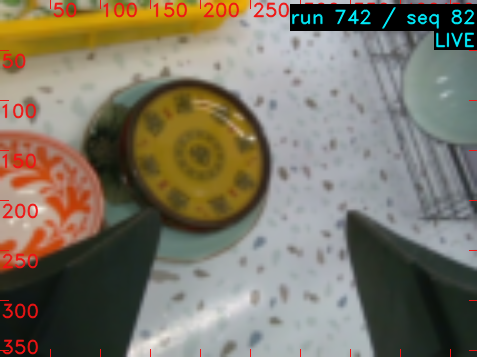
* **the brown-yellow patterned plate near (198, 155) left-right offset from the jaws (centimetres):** 6.2 to the left
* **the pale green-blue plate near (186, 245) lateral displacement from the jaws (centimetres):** 7.2 to the left
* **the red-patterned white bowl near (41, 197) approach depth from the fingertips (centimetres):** 7.6
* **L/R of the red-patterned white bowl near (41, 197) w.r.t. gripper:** left
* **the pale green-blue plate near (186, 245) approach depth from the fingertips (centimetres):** 6.8
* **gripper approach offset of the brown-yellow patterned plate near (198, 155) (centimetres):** 14.0
